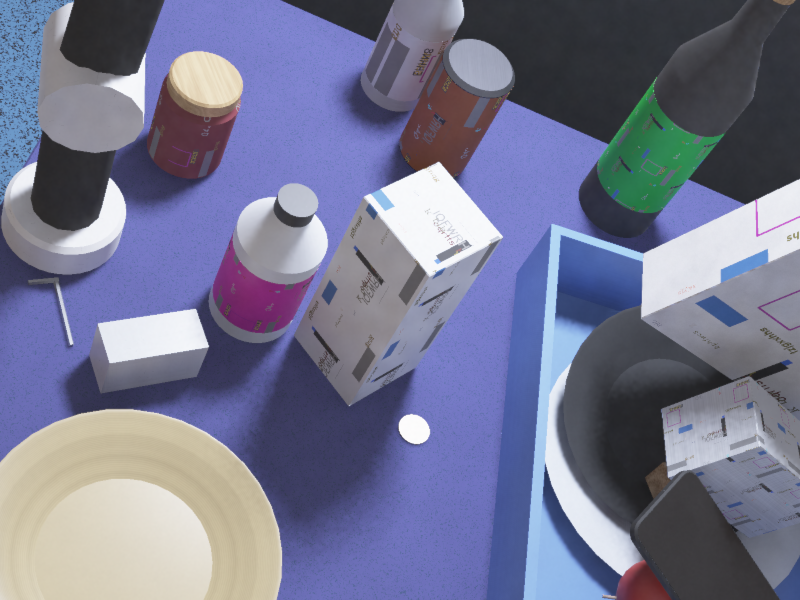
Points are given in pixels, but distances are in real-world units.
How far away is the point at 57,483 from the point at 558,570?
1.250 ft

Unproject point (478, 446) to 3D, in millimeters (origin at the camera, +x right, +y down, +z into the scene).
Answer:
(63, 117, 1049)

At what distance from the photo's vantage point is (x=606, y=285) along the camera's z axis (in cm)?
114.7

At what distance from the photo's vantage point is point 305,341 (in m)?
1.04

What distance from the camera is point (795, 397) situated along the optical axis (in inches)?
42.13

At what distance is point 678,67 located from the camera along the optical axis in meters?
1.09

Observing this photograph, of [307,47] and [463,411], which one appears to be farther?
[307,47]

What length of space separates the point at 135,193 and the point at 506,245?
331mm

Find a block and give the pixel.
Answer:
(148, 350)

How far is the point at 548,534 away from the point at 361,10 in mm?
665

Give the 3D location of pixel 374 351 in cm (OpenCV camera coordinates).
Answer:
(-1.9, 3.8, 97.0)

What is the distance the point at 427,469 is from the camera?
3.350 ft

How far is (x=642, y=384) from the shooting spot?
1098 mm

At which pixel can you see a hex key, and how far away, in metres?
(60, 305), 0.989 metres

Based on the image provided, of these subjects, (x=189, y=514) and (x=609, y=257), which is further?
(x=609, y=257)

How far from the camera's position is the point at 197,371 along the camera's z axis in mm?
991

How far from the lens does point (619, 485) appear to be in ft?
3.46

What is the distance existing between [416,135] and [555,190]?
0.16 meters

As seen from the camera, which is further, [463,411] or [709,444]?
[463,411]
